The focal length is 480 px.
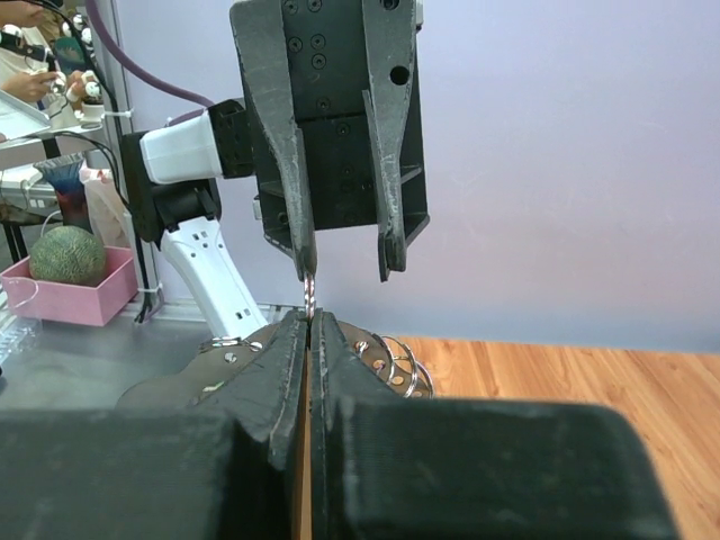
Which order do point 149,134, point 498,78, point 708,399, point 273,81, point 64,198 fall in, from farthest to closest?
point 64,198 > point 708,399 > point 498,78 > point 149,134 > point 273,81

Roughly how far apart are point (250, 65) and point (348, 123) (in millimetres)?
49

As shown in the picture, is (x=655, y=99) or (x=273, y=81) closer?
(x=273, y=81)

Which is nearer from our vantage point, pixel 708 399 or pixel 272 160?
pixel 272 160

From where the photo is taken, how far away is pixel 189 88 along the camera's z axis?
64.9cm

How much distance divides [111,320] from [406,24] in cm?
74.4

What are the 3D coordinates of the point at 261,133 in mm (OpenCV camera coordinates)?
(-42, -58, 201)

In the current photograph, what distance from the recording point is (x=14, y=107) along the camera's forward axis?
0.462 m

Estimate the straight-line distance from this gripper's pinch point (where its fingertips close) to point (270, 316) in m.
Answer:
0.685

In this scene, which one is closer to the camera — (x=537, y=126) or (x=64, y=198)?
(x=537, y=126)

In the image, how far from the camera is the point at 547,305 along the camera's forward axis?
84.3 cm

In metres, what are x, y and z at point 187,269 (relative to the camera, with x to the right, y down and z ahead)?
(-0.192, -0.001, 0.517)

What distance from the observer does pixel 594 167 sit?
28.45 inches

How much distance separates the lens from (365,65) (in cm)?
20.3

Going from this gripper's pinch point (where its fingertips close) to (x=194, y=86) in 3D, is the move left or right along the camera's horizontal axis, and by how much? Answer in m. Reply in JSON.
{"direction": "left", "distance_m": 0.210}

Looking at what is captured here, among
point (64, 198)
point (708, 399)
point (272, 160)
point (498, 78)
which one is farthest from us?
point (64, 198)

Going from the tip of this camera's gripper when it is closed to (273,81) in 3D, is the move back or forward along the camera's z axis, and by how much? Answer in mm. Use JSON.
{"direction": "forward", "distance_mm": 36}

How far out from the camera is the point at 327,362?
0.102 meters

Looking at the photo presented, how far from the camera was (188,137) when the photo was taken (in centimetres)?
41.9

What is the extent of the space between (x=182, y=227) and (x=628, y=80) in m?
0.599

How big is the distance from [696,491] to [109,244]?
3.202 feet

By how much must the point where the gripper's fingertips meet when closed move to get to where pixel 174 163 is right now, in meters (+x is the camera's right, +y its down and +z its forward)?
(-0.162, -0.123, 0.314)

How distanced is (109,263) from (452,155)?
0.601 m

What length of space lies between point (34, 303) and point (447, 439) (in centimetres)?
84.7

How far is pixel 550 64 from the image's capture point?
25.64 inches

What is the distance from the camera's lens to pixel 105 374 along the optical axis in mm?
666

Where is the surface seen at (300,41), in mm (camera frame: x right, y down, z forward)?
(-25, -95, 197)
